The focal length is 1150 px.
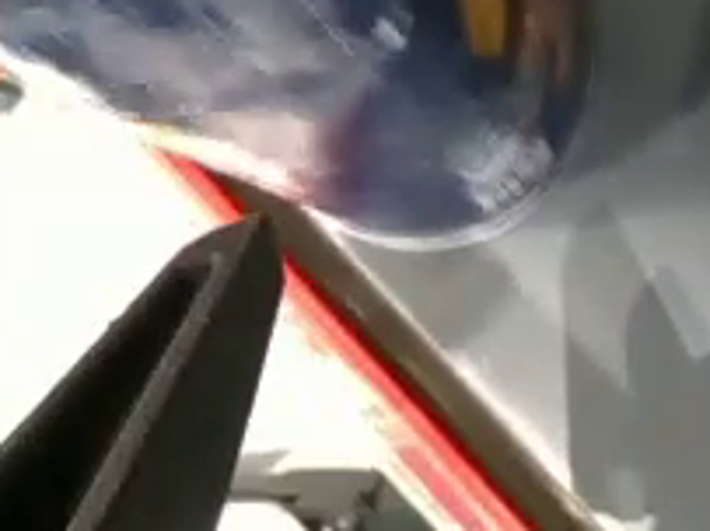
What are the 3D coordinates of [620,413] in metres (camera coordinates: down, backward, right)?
(0.030, -0.223, 0.052)

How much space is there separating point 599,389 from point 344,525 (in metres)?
0.92

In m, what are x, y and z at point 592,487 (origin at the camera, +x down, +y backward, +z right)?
(0.044, -0.222, 0.046)

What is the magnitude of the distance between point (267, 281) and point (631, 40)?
13.5 centimetres

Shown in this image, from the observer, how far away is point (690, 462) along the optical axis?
218 millimetres

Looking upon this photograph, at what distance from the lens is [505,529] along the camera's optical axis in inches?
8.90

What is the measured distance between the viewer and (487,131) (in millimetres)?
195

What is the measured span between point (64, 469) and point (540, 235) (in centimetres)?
14.9

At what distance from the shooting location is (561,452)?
225 mm

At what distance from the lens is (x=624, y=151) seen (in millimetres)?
231

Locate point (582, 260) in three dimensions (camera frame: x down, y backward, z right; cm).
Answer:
(-0.1, -23.0, 4.5)

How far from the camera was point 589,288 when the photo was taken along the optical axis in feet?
0.75

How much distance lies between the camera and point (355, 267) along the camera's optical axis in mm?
243

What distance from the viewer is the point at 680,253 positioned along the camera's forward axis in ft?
0.74

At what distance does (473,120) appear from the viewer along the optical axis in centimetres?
18.6
